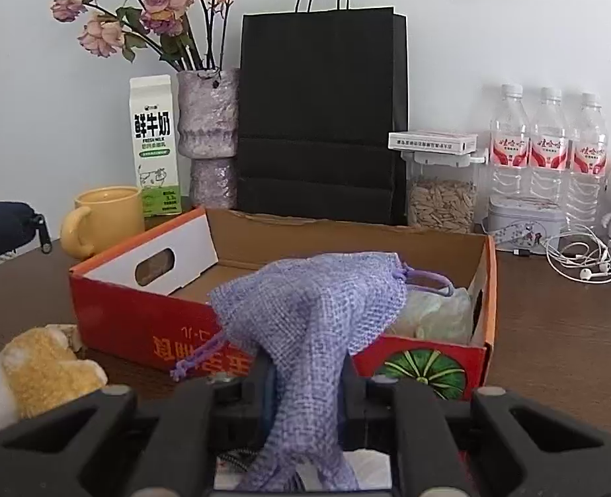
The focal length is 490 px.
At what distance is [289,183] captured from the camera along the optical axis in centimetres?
76.1

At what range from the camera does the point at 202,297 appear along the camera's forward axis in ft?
1.676

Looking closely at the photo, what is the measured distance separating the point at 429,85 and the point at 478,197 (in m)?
0.198

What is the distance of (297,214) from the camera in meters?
0.765

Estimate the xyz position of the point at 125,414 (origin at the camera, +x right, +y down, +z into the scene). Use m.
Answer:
(-0.032, 0.030, 0.080)

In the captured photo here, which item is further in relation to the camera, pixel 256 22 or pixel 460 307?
pixel 256 22

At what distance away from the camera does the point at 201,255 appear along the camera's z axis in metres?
0.559

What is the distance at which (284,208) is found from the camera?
77.3 cm

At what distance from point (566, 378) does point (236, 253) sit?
1.261ft

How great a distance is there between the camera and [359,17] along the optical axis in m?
0.643

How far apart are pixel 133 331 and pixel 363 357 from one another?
0.593 feet

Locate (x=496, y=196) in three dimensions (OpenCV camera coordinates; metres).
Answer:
(0.280, -0.076, 0.682)

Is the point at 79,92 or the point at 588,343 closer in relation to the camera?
the point at 588,343

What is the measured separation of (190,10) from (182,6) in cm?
14.1

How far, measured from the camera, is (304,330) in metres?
0.130

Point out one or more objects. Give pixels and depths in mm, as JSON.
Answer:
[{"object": "lavender sack", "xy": [311, 325], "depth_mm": 128}]

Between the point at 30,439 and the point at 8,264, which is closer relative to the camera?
the point at 30,439

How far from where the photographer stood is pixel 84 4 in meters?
0.740
